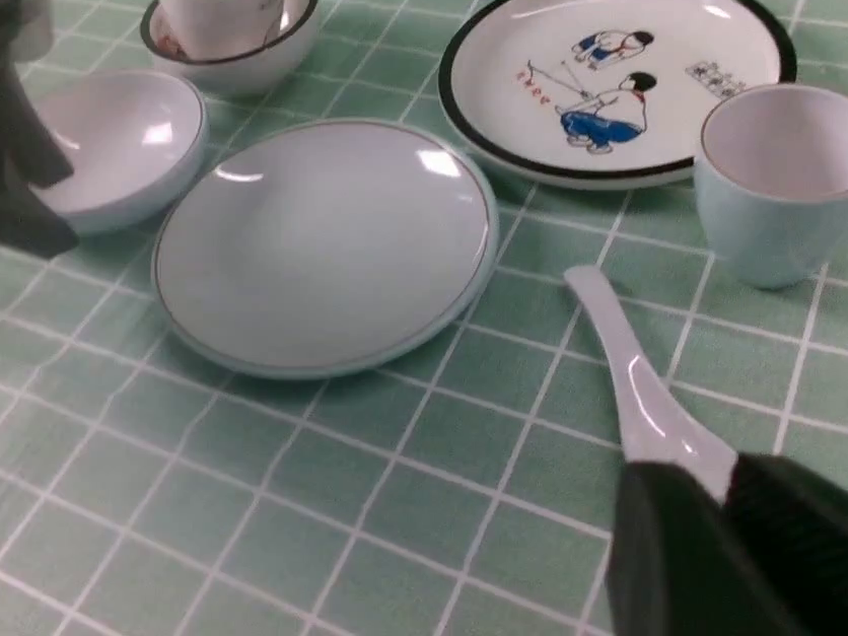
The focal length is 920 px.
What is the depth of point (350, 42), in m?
0.613
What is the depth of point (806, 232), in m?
0.379
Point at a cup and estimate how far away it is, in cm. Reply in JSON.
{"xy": [792, 157], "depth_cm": 41.1}
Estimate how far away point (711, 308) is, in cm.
42.9
